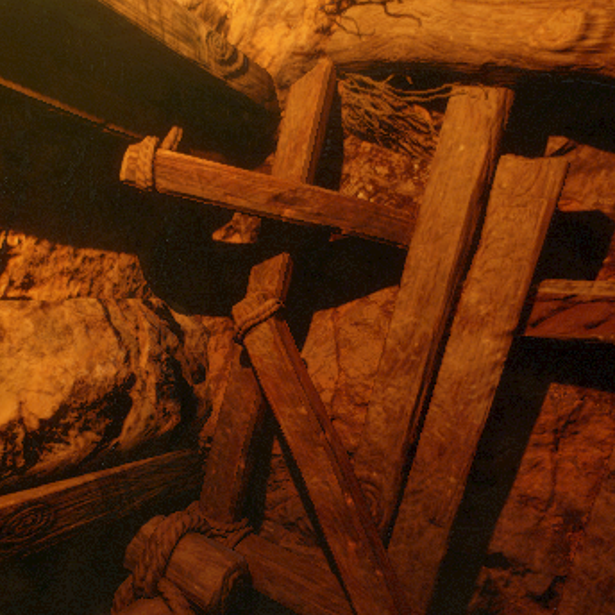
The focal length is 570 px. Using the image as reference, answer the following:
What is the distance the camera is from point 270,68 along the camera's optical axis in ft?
8.96

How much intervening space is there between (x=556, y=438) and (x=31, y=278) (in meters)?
2.49

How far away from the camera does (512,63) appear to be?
2437 mm

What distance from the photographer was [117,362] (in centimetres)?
252

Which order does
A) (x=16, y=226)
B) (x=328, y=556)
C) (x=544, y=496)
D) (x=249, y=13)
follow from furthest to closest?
1. (x=328, y=556)
2. (x=544, y=496)
3. (x=249, y=13)
4. (x=16, y=226)

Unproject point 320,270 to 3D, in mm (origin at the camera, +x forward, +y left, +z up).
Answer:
(3253, -52, 189)

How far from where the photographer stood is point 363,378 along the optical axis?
3.10 meters

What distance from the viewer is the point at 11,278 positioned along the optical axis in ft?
7.05

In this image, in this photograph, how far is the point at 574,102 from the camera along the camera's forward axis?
9.38 ft

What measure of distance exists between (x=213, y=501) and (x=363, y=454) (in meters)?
0.84

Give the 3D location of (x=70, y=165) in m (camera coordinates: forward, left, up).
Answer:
(2.26, 0.97, 0.57)

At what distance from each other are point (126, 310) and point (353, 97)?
1.49 m

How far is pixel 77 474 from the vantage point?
2285 mm

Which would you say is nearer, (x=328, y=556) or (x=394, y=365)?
(x=394, y=365)

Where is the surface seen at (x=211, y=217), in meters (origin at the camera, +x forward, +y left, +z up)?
(3.10, 0.53, 0.48)

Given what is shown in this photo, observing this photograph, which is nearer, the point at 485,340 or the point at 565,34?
the point at 565,34

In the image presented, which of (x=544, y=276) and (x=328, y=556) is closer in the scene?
(x=544, y=276)

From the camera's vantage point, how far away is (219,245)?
3.16 metres

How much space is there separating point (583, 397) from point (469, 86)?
1491 mm

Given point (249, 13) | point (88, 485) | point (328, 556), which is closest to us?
point (88, 485)

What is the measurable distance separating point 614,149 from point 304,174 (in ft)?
4.53

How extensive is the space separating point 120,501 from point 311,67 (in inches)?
86.4

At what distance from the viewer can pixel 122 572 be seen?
312cm
